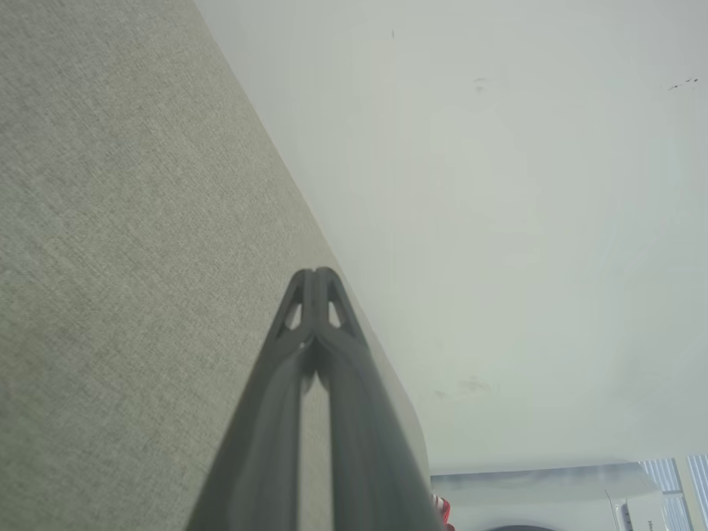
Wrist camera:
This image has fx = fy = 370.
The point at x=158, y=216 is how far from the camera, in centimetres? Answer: ~20.2cm.
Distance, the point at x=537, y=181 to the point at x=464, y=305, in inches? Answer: ~11.6in.
